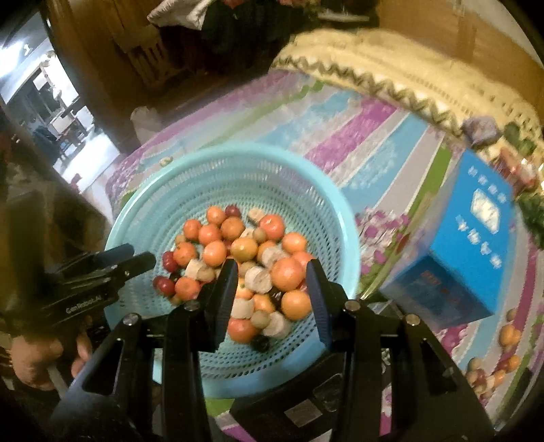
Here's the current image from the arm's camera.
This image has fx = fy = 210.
Report the depth value at the point at (187, 186). Reply in plain English.
Answer: Its depth is about 34.3 cm.
Checking: how far is the point at (287, 226) from my camera right now? Reply in plain English.
Answer: 33.0 cm.
Which one is more distant from the lens: the point at (250, 390) or the point at (334, 104)? Reply in plain English.
Answer: The point at (334, 104) is the farther one.
Kindly provide the distance between the point at (334, 104) and the point at (187, 186). Reply in plain English.
Answer: Somewhere around 47.3 cm.
